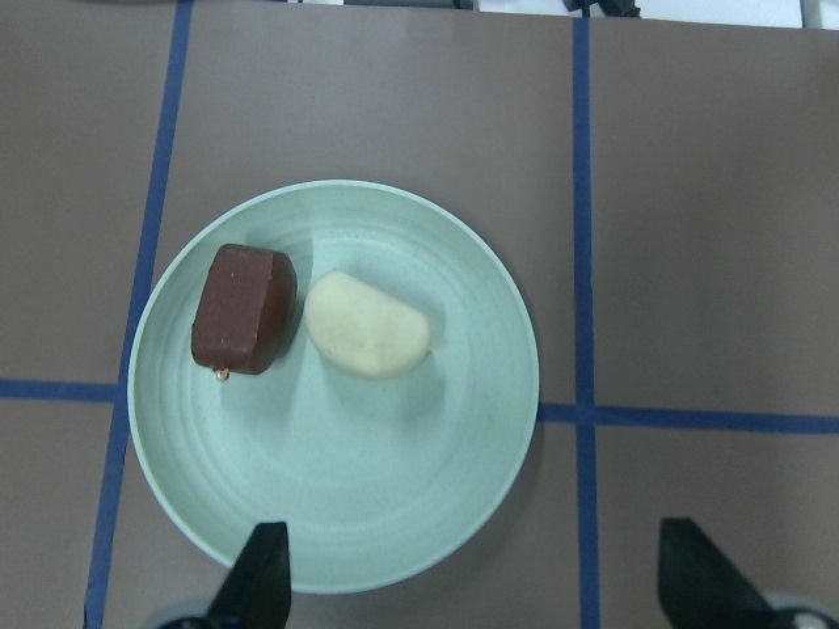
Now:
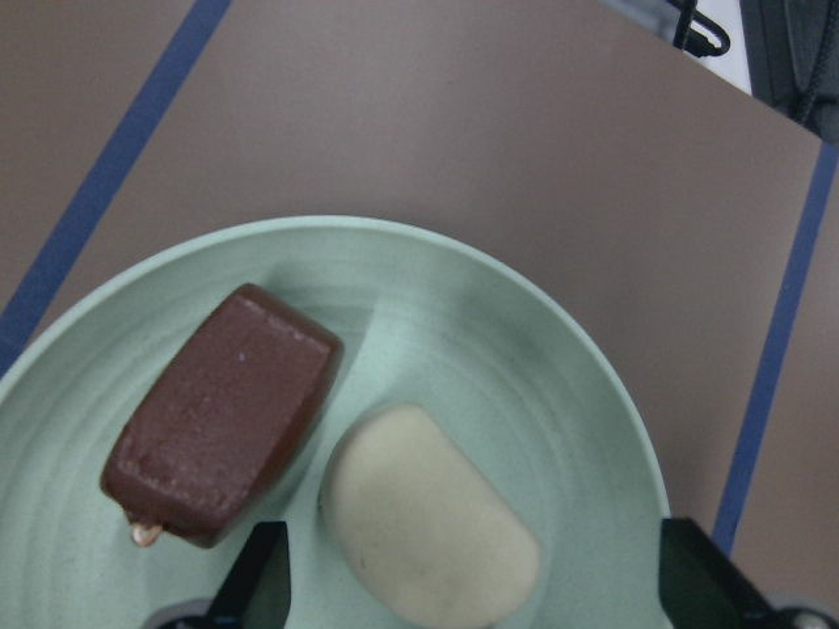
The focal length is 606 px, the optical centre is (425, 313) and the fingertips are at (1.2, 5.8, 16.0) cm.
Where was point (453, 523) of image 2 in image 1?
[369, 316]
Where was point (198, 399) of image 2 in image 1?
[220, 302]
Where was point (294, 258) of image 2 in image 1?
[254, 226]
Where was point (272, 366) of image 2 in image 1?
[248, 274]
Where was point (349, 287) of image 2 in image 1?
[293, 231]
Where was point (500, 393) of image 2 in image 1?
[402, 255]
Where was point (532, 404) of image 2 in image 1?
[423, 254]
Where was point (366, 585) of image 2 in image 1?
[337, 363]
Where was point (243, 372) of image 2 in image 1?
[236, 282]
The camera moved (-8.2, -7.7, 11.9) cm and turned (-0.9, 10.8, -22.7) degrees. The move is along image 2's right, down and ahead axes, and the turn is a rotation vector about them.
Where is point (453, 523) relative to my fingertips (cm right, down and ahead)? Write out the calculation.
Match in image 1: (369, 316)
Lens distortion: small
With the camera's turn undone = (369, 316) rotated by (0.9, -10.8, 22.7) degrees = (259, 261)
Disparity in y = 261 - 523 = -262 px
Pixels from centre = 261 - 313 = -52 px
Depth = (focal length * move down - pixels from centre * move ahead) / disparity = (606 * (-7.7) - (-52) * 11.9) / (-262) = (-4666.2 - (-618.8)) / (-262) = -4047.4 / (-262) = 15.4 cm
Right of the camera = (x - centre x) * depth / focal length = (453 - 425) * 15.4 / 606 = 0.7 cm
Down from the camera = (y - centre y) * depth / focal length = (523 - 313) * 15.4 / 606 = 5.3 cm
From the fingertips = (right, down, depth) - fingertips = (0.7, 5.3, 15.4) - (1.2, 5.8, 16.0) = (-0.5, -0.5, -0.6) cm
Is that point where the fingertips would close? yes
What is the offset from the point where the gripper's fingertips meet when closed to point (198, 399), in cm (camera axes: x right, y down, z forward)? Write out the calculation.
Match in image 1: (220, 302)
Lens distortion: small
With the camera's turn undone = (220, 302) rotated by (0.9, -10.8, 22.7) degrees = (110, 183)
Disparity in y = 183 - 399 = -216 px
Pixels from centre = 183 - 313 = -130 px
Depth = (focal length * move down - pixels from centre * move ahead) / disparity = (606 * (-7.7) - (-130) * 11.9) / (-216) = (-4666.2 - (-1547)) / (-216) = -3119.2 / (-216) = 14.4 cm
Right of the camera = (x - centre x) * depth / focal length = (198 - 425) * 14.4 / 606 = -5.4 cm
Down from the camera = (y - centre y) * depth / focal length = (399 - 313) * 14.4 / 606 = 2.0 cm
From the fingertips = (right, down, depth) - fingertips = (-5.4, 2.0, 14.4) - (1.2, 5.8, 16.0) = (-6.6, -3.8, -1.6) cm
Is that point where the fingertips would close? no
